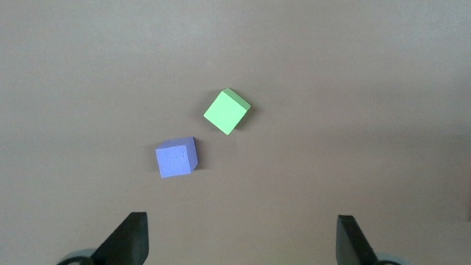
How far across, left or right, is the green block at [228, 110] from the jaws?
It's 2.2 inches left.
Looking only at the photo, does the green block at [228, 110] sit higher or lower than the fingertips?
In the photo, the green block at [228, 110] appears higher than the fingertips.
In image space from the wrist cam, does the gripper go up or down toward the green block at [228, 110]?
Needs to go up.
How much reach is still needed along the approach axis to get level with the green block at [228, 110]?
17.3 inches more.
